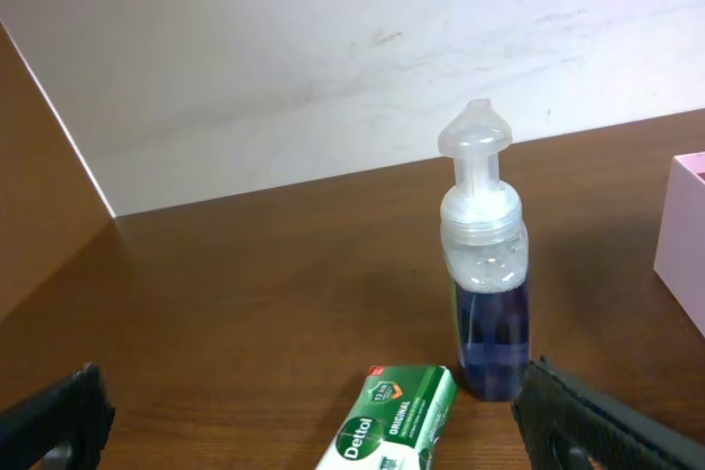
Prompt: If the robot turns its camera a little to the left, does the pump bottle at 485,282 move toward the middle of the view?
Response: no

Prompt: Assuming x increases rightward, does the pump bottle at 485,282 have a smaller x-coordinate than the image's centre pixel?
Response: no

